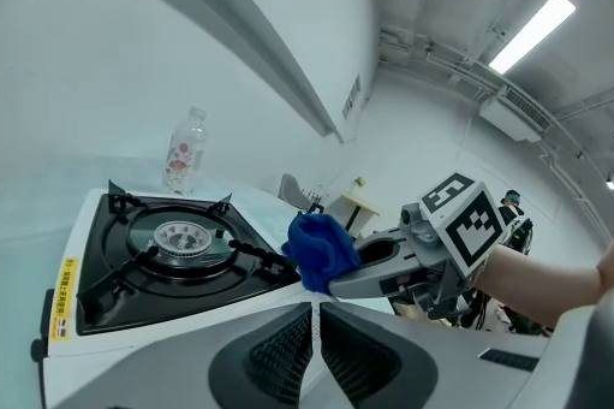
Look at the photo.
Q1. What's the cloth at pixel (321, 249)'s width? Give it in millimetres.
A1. 66 millimetres

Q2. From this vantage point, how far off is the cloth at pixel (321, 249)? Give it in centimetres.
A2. 18.4 centimetres

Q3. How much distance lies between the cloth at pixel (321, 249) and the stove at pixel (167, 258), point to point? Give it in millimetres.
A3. 156 millimetres

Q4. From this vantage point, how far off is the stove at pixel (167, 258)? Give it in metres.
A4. 0.148 metres

